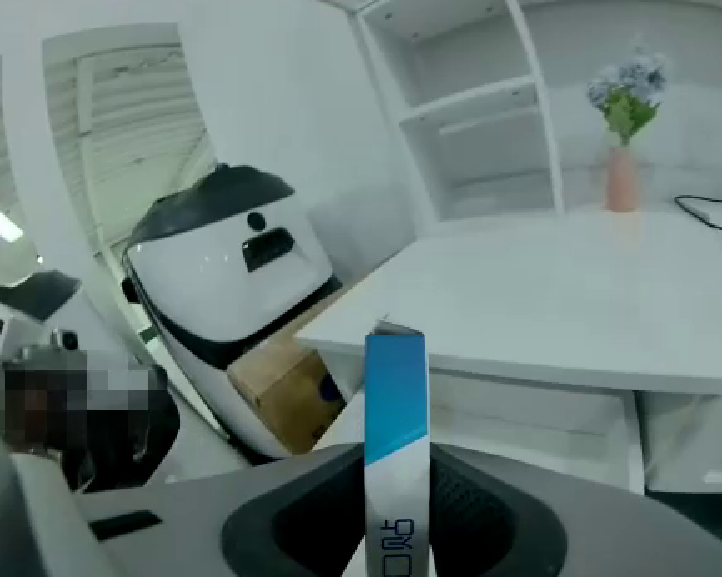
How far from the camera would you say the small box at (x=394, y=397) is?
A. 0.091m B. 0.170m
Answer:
A
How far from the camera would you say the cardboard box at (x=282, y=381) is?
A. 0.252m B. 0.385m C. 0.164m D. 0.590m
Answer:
B
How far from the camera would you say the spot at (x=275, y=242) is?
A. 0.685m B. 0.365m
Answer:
A
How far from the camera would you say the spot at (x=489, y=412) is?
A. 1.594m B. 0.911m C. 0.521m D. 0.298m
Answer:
D
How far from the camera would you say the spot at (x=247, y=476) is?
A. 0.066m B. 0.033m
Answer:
A
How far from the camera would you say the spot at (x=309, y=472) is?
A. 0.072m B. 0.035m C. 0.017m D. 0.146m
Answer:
A
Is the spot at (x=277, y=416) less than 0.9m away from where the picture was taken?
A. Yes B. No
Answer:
A
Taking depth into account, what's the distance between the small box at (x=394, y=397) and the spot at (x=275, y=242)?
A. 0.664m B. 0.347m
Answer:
A
